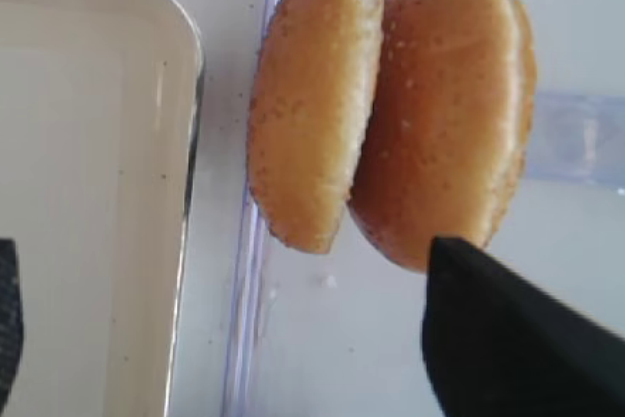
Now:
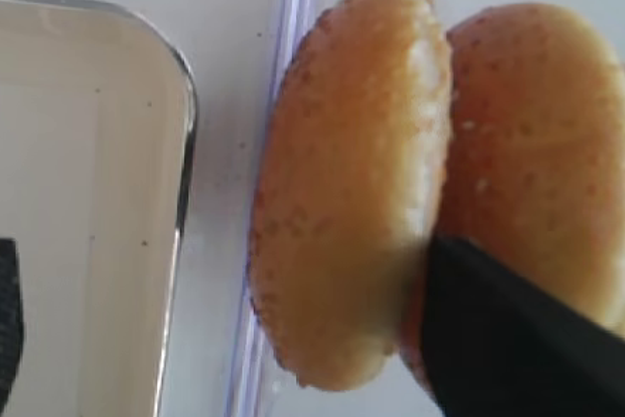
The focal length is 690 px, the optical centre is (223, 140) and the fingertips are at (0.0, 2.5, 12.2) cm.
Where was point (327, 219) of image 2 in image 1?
[300, 101]
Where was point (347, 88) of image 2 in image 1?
[312, 14]
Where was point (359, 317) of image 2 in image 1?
[325, 169]
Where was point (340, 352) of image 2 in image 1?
[312, 198]
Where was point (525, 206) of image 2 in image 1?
[438, 91]
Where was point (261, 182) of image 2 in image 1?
[254, 93]
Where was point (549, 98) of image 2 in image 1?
[454, 19]
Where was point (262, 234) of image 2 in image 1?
[256, 126]
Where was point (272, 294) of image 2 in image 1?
[264, 168]
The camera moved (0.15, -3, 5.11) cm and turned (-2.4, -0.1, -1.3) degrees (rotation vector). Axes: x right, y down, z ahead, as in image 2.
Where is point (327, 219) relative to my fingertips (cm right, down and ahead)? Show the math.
Same point in image 1: (300, 101)
Lens distortion: small
Corrected for the turn = (300, 101) rotated by (2.4, 0.1, 1.3) degrees = (303, 74)
Shift in y = 74 − 219 = -145 px
Pixels from centre = 74 − 140 = -66 px
Depth = (focal length × move down − pixels from centre × move ahead) / shift = (690 × (-3) − (-66) × 5.11) / (-145) = (-2070 − (-337.26)) / (-145) = -1732.74 / (-145) = 11.9 cm
Right of the camera = (x − centre x) × depth / focal length = (327 − 223) × 11.9 / 690 = 1.8 cm
Down from the camera = (y − centre y) × depth / focal length = (219 − 140) × 11.9 / 690 = 1.4 cm
From the fingertips = (right, down, depth) − fingertips = (1.8, 1.4, 11.9) − (0.0, 2.5, 12.2) = (1.8, -1.1, -0.3) cm
Would closing now pinch that exact spot? maybe
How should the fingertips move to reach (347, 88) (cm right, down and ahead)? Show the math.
Same point in image 1: (312, 14)
Lens distortion: small
Corrected for the turn = (312, 14) rotated by (2.4, 0.1, 1.3) degrees = (317, -14)
Shift in y = -14 − 88 = -102 px
Pixels from centre = -14 − 140 = -154 px
Depth = (focal length × move down − pixels from centre × move ahead) / shift = (690 × (-3) − (-154) × 5.11) / (-102) = (-2070 − (-786.94)) / (-102) = -1283.06 / (-102) = 12.6 cm
Right of the camera = (x − centre x) × depth / focal length = (347 − 223) × 12.6 / 690 = 2.3 cm
Down from the camera = (y − centre y) × depth / focal length = (88 − 140) × 12.6 / 690 = -0.9 cm
From the fingertips = (right, down, depth) − fingertips = (2.3, -0.9, 12.6) − (0.0, 2.5, 12.2) = (2.3, -3.4, 0.4) cm
Would closing now pinch that exact spot? no
